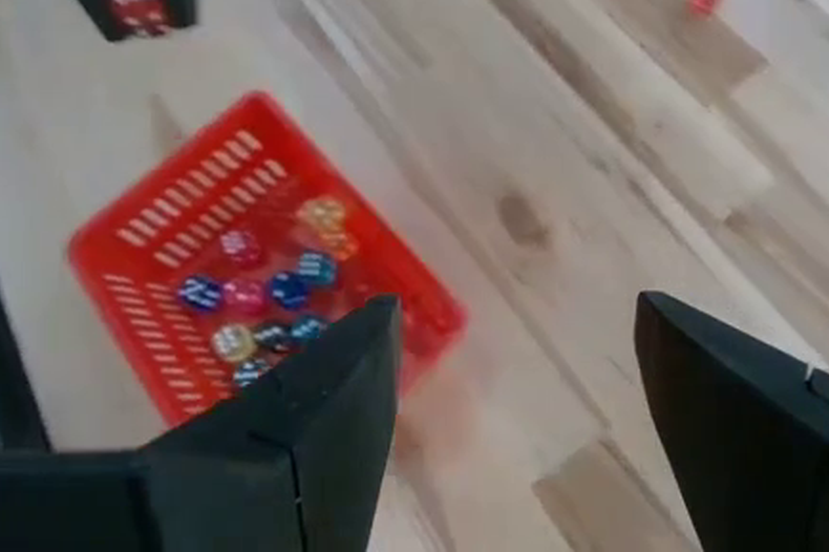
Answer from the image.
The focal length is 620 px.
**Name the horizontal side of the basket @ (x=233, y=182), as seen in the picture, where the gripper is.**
Right.

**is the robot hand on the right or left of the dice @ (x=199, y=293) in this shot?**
Right.

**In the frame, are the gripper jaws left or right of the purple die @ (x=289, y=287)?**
Right.

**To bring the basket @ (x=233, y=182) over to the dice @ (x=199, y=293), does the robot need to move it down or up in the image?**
Down.

